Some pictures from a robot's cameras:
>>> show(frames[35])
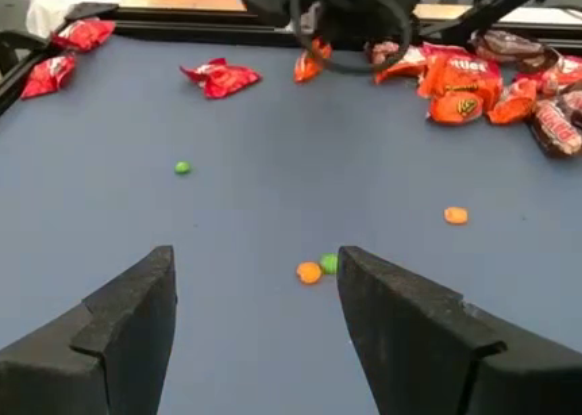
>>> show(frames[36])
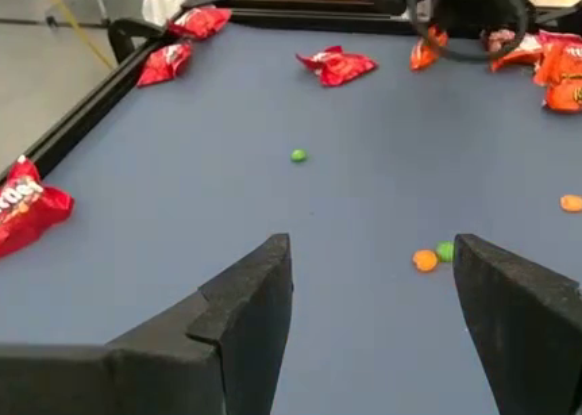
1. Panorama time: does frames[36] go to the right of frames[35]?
no
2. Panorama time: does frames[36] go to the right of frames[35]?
no
